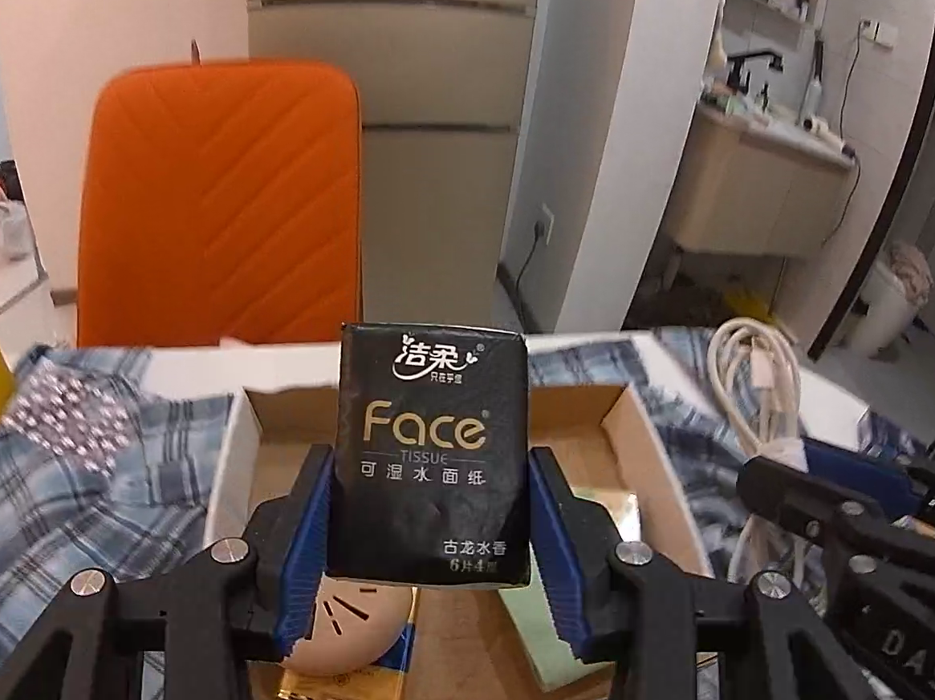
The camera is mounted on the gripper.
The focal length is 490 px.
### If this image loads line by line from the top down, which of the beige round disc or the black tissue pack appears on screen first?
(A) the black tissue pack (B) the beige round disc
(A) the black tissue pack

### Adding atmospheric haze in post, where far objects fade toward gray, which of the black tissue pack or the beige round disc would fade more toward gray?
(A) the beige round disc (B) the black tissue pack
(A) the beige round disc

